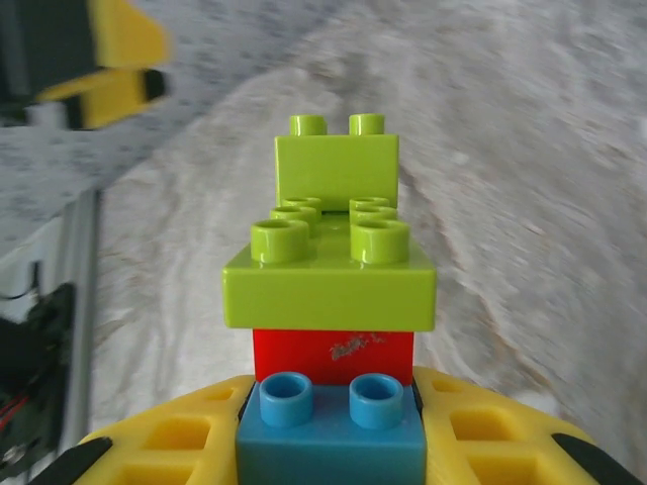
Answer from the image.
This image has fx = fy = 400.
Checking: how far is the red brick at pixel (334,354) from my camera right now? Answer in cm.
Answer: 7.5
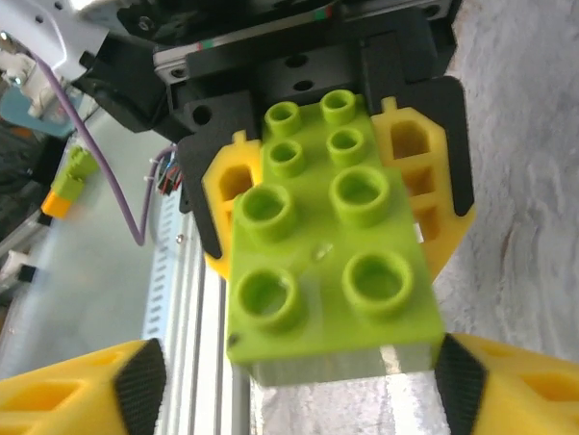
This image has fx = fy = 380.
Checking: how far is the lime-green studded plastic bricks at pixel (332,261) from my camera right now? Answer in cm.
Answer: 7.6
